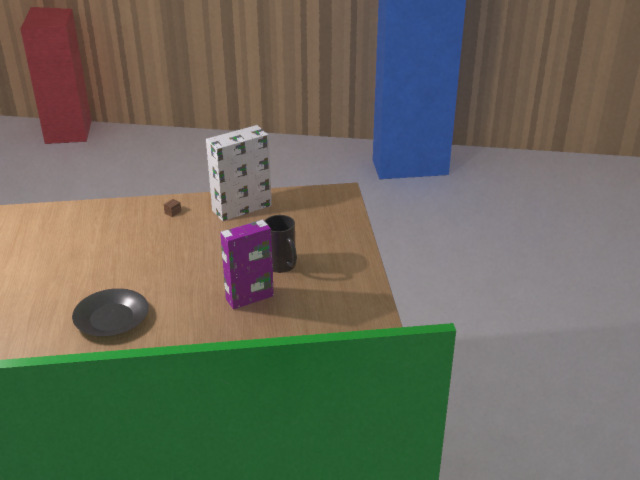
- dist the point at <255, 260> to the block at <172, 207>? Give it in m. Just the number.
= 0.43
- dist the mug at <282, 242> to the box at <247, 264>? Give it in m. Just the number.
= 0.14
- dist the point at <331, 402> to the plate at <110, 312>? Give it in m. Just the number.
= 0.63
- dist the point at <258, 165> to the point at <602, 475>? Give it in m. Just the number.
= 1.47
